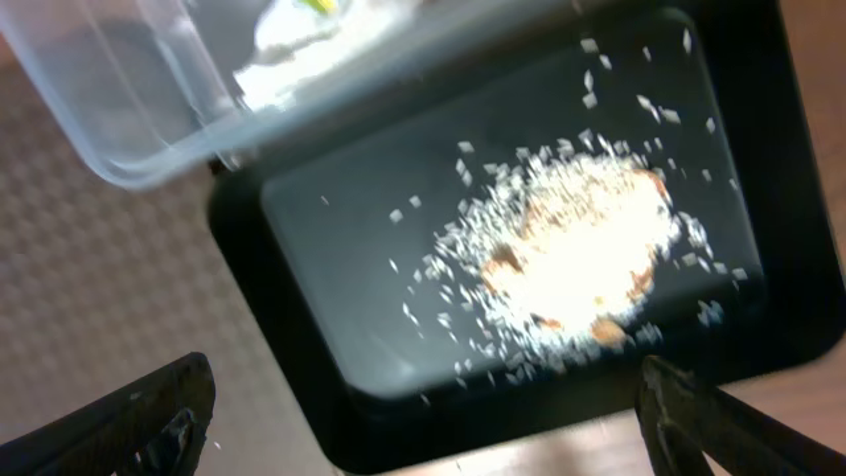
**Distance between end-effector fingertips and the black tray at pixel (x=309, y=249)?**
178 mm

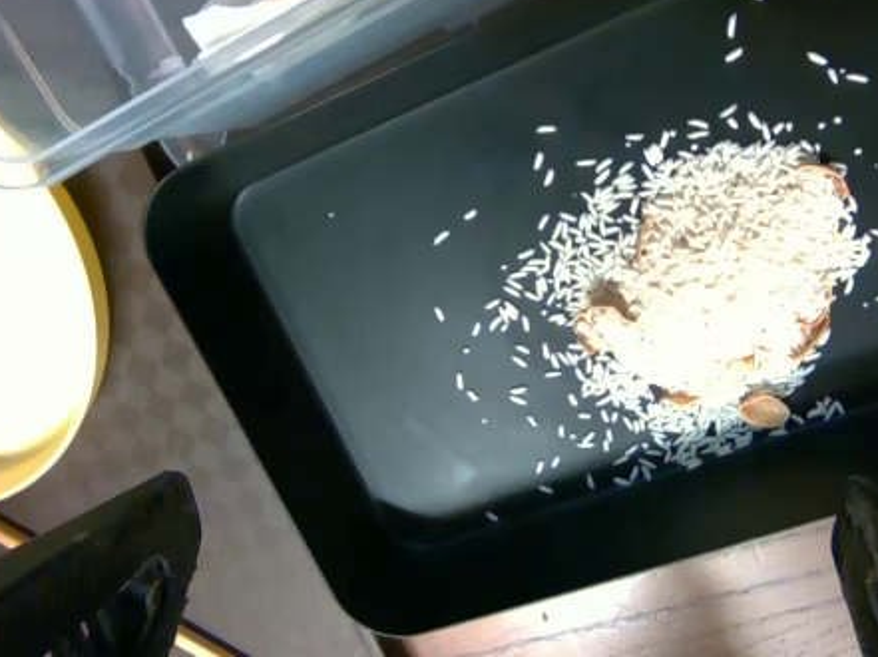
**Distance between end-effector fingertips and the black tray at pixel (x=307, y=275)?**
180 mm

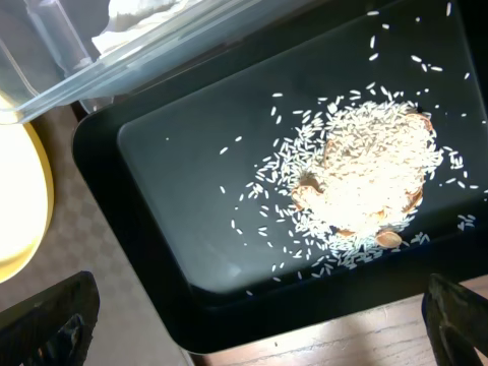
**Distance between end-effector fingertips and the black tray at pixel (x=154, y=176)?**
180 mm

